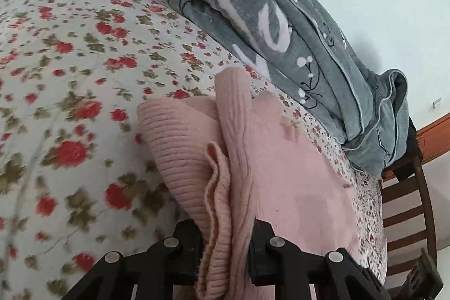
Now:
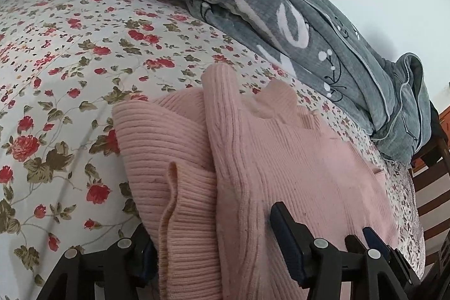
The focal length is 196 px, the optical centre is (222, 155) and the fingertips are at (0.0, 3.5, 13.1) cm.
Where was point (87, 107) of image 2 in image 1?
[41, 114]
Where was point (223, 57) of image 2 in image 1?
[192, 56]
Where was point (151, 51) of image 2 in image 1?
[116, 47]
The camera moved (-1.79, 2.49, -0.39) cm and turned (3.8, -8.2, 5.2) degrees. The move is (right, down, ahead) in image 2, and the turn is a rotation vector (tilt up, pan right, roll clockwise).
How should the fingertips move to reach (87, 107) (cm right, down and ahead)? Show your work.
Match in image 1: (41, 114)
Lens distortion: too large to triangulate
Estimated depth ≈ 11.7 cm
Right of the camera ≈ -10.0 cm
Down from the camera ≈ -3.6 cm
From the fingertips = (right, down, depth) − fingertips = (-10.0, -3.6, 11.7) − (0.0, 3.5, 13.1) = (-10.0, -7.1, -1.4) cm
Between the fingers? no
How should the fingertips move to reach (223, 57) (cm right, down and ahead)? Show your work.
Match in image 1: (192, 56)
Lens distortion: significant, but it mostly cancels in the depth
With the camera's turn undone = (192, 56) rotated by (-3.8, 8.2, -5.2) degrees = (213, 75)
Disparity in y = 75 − 57 = 18 px
Pixels from centre = 75 − 155 = -80 px
Depth = (focal length × move down − pixels from centre × move ahead) ÷ disparity = (196 × 2.49 − (-80) × (-0.39)) ÷ 18 = (488.04 − 31.2) ÷ 18 = 456.84 ÷ 18 = 25.4 cm
Right of the camera ≈ 0.1 cm
Down from the camera ≈ -14.0 cm
From the fingertips = (right, down, depth) − fingertips = (0.1, -14.0, 25.4) − (0.0, 3.5, 13.1) = (0.1, -17.5, 12.3) cm
Between the fingers? no
